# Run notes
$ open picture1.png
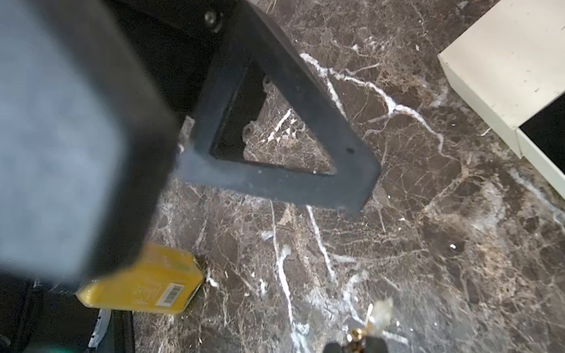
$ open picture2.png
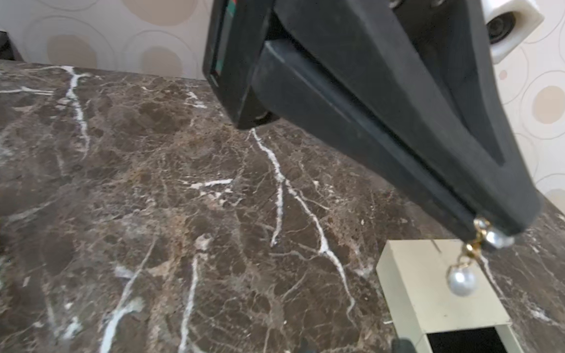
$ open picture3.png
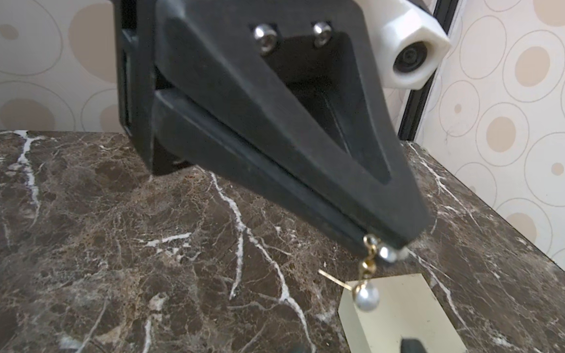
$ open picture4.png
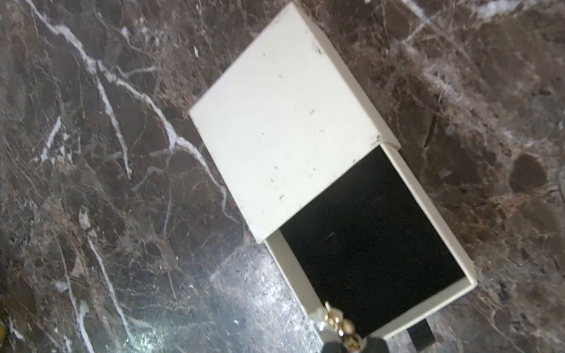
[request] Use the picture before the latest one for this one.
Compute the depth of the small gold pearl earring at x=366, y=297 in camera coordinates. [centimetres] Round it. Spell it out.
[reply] Nine centimetres.
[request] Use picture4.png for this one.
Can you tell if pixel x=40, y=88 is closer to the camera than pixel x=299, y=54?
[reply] No.
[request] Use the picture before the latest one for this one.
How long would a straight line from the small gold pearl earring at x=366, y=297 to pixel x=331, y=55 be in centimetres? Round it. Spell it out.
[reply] Seven centimetres.
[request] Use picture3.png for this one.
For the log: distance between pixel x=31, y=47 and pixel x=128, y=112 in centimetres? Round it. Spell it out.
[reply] Forty-nine centimetres.
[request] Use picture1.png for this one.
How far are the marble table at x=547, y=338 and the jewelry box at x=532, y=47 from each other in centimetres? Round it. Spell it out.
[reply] Fifteen centimetres.
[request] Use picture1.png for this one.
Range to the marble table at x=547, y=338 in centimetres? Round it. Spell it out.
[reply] Fifteen centimetres.
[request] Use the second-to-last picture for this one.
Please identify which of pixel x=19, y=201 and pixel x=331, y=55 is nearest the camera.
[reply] Pixel x=331, y=55.
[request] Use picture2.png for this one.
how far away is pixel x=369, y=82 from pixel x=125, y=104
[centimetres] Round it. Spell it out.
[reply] Forty-two centimetres.
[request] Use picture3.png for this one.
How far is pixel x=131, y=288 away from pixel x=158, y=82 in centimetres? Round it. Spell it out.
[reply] Twenty-five centimetres.
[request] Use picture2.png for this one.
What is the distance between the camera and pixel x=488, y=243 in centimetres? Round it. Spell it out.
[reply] Eight centimetres.
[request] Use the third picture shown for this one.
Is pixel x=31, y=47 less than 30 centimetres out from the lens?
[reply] No.
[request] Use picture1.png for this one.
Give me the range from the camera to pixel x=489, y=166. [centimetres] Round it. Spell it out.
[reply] Nineteen centimetres.
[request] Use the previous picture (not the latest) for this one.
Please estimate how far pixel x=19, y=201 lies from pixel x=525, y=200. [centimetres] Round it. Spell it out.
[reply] Sixty-four centimetres.
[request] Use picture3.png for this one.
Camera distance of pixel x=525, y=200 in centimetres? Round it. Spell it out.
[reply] Forty-six centimetres.
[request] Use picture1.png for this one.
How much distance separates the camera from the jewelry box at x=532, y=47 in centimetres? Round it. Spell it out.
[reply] Seventeen centimetres.
